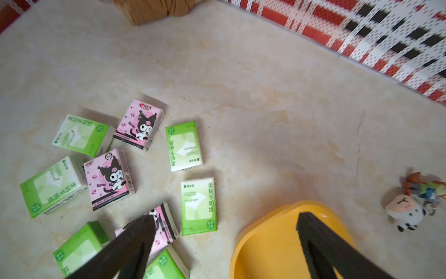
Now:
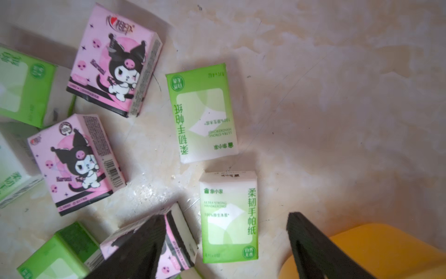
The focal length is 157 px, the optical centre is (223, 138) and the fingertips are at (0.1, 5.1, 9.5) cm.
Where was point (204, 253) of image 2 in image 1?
[183, 228]
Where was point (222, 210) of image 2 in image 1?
[193, 197]
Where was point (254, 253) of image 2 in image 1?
[214, 225]
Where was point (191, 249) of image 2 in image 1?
[175, 232]
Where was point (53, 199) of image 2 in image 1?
[91, 199]
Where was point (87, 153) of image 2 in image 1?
[118, 168]
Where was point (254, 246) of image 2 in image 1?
[213, 220]
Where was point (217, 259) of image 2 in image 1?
[191, 231]
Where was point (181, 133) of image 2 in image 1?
[172, 154]
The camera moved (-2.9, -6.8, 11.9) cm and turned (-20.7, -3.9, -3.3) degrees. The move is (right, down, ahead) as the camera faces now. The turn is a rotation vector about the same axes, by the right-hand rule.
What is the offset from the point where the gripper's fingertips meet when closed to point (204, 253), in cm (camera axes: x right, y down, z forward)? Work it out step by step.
Match in image 1: (183, 228)
Lens distortion: small
Corrected for the turn = (183, 228) rotated by (20.7, 3.9, 3.3) degrees = (195, 161)
Parallax in y = 161 - 253 = -92 px
Pixels from centre = 161 - 138 = 23 px
Depth = (focal length * move down - pixels from centre * move ahead) / parallax = (157 * (-6.8) - 23 * 11.9) / (-92) = (-1067.6 - 273.7) / (-92) = -1341.3 / (-92) = 14.6 cm
Right of the camera: about -1.7 cm
Down from the camera: about 10.1 cm
From the fingertips = (right, down, depth) - fingertips = (-1.7, 10.1, 14.6) - (0.1, 5.1, 9.5) = (-1.8, 5.0, 5.1) cm
If I closed now, would that point be between the fingertips? no
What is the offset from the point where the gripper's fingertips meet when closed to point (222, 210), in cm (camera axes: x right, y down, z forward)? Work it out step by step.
Match in image 1: (193, 197)
Lens distortion: small
Corrected for the turn = (193, 197) rotated by (20.7, 3.9, 3.3) degrees = (204, 136)
Parallax in y = 136 - 210 = -74 px
Pixels from centre = 136 - 138 = -2 px
Depth = (focal length * move down - pixels from centre * move ahead) / parallax = (157 * (-6.8) - (-2) * 11.9) / (-74) = (-1067.6 - (-23.8)) / (-74) = -1043.8 / (-74) = 14.1 cm
Right of the camera: about -0.1 cm
Down from the camera: about 6.1 cm
From the fingertips = (right, down, depth) - fingertips = (-0.1, 6.1, 14.1) - (0.1, 5.1, 9.5) = (-0.2, 1.0, 4.6) cm
If I closed now, would that point be between the fingertips? no
